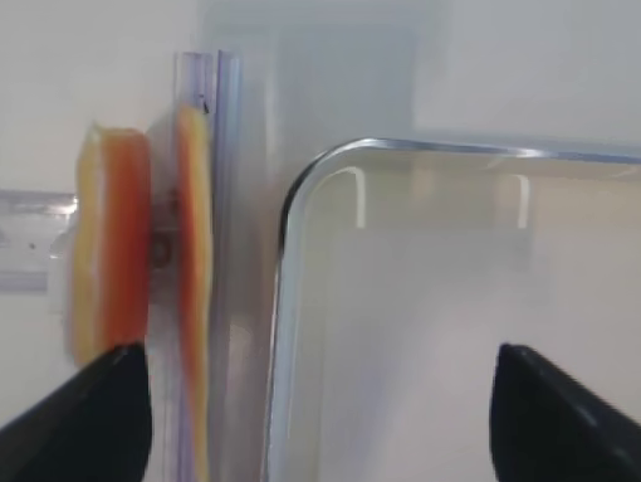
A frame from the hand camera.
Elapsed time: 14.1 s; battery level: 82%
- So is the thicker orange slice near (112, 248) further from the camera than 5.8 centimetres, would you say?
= yes
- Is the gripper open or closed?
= The gripper is open, with its two dark fingertips apart.
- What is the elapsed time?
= The elapsed time is 14.1 s.
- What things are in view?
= In view are two orange and yellow pieces, clear strips, a pale panel with a shiny rim, and two dark gripper fingertips.
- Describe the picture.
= A blurry close-up from a gripper camera shows two orange and yellow pieces beside a pale, rounded-corner panel with a shiny rim, with dark fingertips at the bottom.
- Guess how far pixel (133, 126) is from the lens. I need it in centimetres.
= 21.0
